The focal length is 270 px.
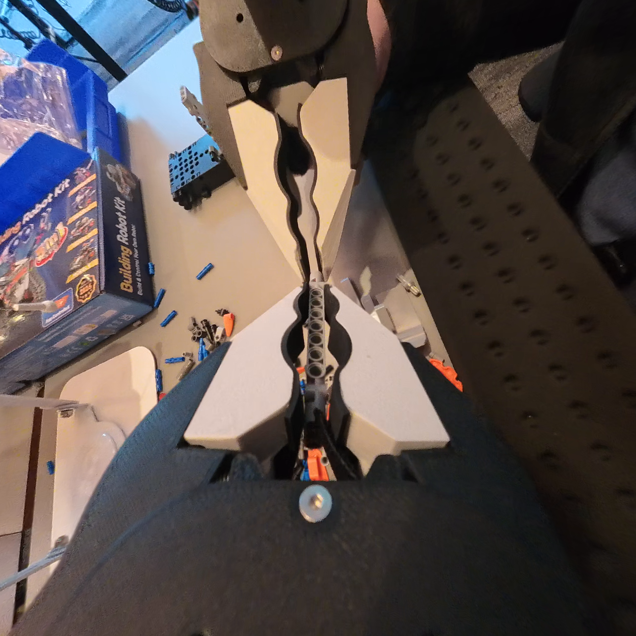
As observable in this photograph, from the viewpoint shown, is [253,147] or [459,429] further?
[253,147]

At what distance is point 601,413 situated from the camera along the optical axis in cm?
14.5

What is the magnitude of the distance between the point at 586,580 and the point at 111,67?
182.4cm

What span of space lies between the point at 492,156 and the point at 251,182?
0.178m

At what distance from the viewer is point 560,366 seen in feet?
0.510

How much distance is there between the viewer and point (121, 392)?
0.306 metres

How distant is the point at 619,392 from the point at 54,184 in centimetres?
62.5

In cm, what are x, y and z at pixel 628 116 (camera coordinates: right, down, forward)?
(17.9, -11.7, 15.4)

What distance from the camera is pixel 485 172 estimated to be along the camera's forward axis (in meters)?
0.196

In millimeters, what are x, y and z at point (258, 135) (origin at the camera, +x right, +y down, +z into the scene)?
(-32, -97, 142)

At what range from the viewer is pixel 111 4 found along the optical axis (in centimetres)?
244.6

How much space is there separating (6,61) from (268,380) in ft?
2.111

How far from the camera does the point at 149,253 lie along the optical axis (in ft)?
1.148

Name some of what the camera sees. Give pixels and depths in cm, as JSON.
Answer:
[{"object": "black holed block", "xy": [192, 172], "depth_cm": 31.8}, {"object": "grey holed beam", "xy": [315, 330], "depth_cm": 12.0}, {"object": "printed kit box", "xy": [79, 254], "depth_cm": 29.9}, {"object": "grey table", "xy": [240, 240], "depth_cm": 29.6}]

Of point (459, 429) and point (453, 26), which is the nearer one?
point (459, 429)

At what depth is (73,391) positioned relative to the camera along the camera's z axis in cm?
33.8

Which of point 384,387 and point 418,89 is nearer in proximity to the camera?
point 384,387

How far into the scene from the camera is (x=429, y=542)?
44mm
